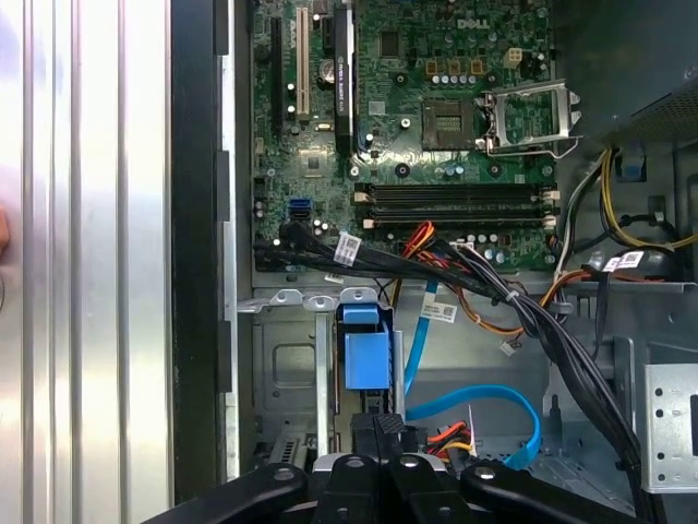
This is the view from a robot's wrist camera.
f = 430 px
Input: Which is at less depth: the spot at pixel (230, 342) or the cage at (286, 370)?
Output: the spot at pixel (230, 342)
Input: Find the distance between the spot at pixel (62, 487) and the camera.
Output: ~35.7 centimeters
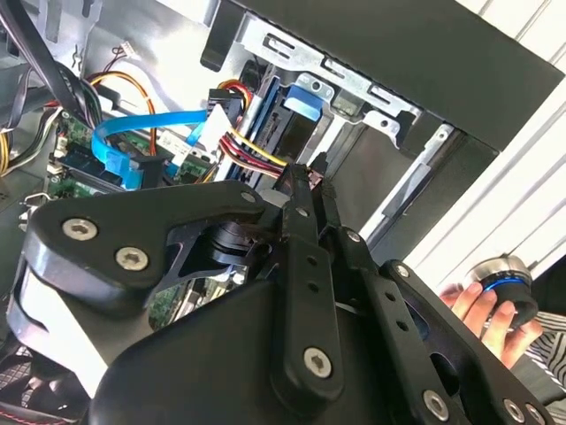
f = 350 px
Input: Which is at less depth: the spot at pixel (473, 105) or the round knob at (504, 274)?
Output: the spot at pixel (473, 105)
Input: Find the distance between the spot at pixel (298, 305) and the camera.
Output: ~7.3 centimeters
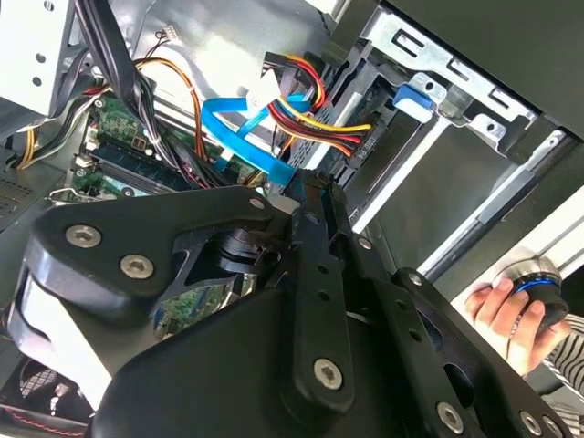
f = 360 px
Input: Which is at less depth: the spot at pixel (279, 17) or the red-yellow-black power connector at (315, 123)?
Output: the red-yellow-black power connector at (315, 123)
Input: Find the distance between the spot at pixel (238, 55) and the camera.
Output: ~29.0 centimeters
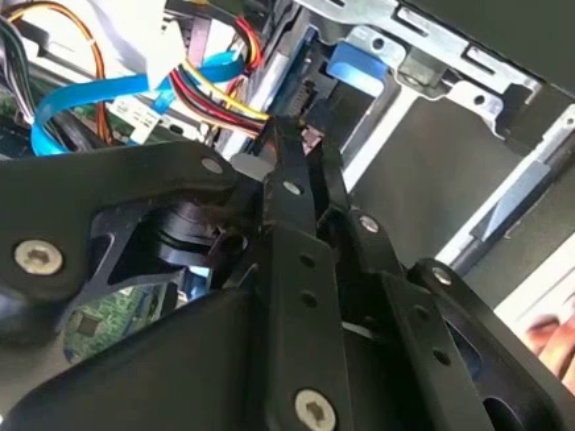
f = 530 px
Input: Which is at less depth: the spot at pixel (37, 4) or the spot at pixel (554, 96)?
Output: the spot at pixel (554, 96)
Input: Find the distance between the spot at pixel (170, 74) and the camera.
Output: ~15.8 centimeters
